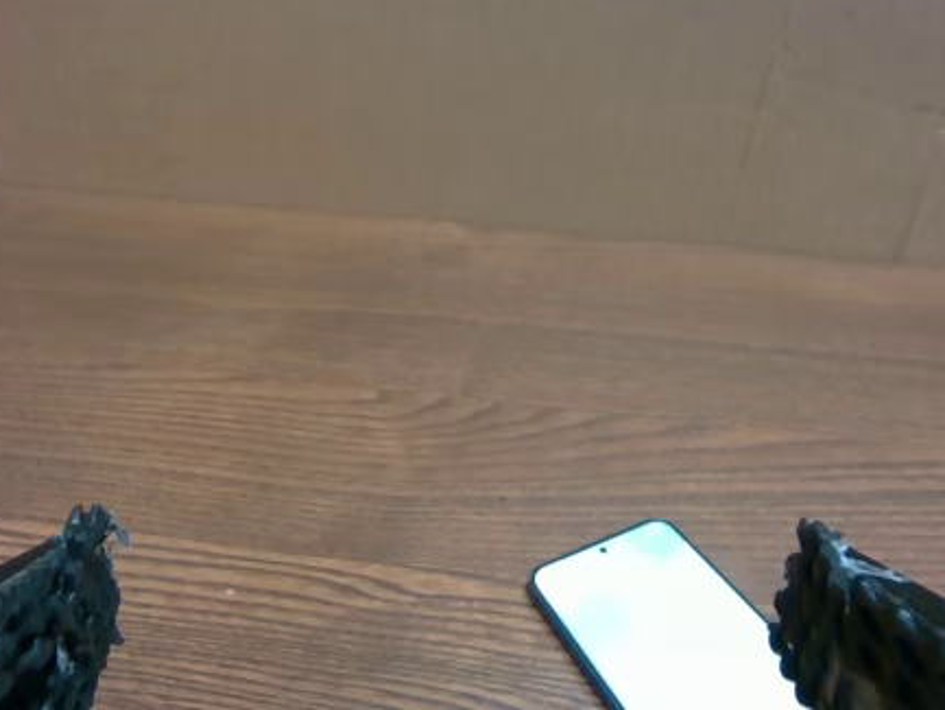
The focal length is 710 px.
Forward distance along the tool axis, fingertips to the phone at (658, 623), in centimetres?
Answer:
About 12.2 centimetres.
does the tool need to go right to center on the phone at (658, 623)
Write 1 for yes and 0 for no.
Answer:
1
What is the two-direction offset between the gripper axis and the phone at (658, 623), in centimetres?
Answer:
7.8 centimetres to the right, 15.3 centimetres down.
